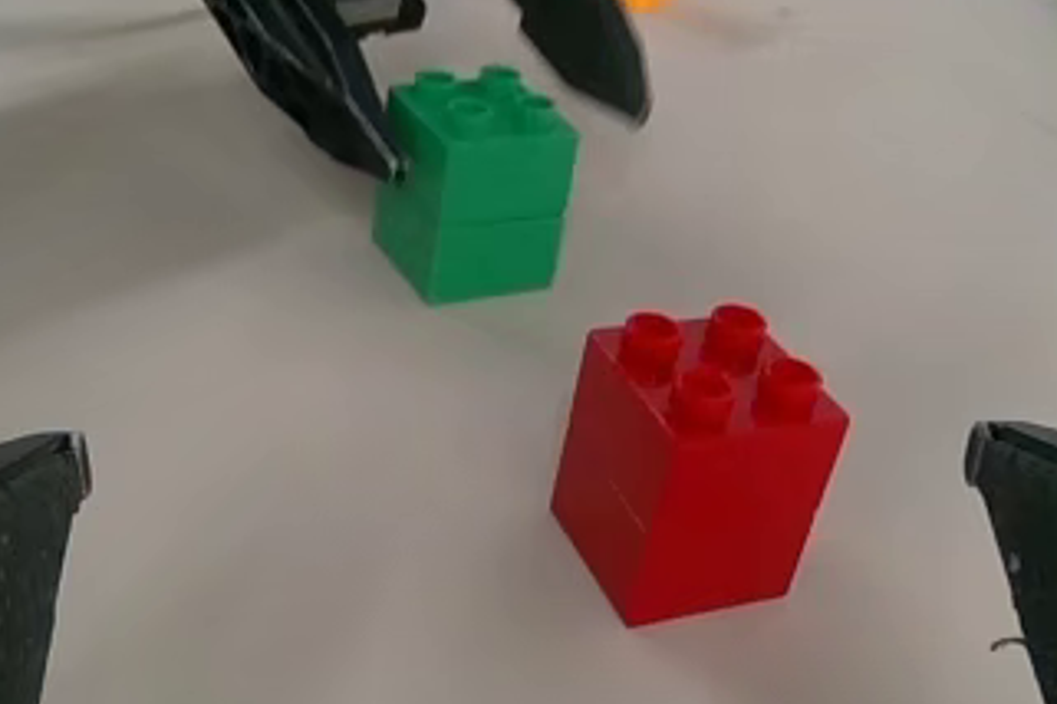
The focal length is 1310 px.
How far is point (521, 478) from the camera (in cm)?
23.6
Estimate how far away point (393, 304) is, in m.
0.283
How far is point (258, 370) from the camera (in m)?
0.256
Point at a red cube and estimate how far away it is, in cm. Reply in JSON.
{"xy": [703, 432], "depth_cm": 19.1}
